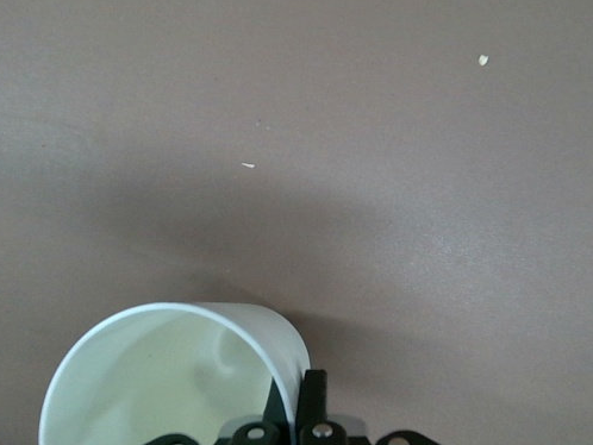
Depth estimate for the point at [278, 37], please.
228 mm

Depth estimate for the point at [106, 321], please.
149 mm

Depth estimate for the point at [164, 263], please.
230 mm

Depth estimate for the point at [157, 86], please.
233 mm

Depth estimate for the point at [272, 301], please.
225 mm

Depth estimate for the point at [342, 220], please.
223 mm

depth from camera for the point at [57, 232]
236 mm

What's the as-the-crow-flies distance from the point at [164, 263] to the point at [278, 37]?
124 mm

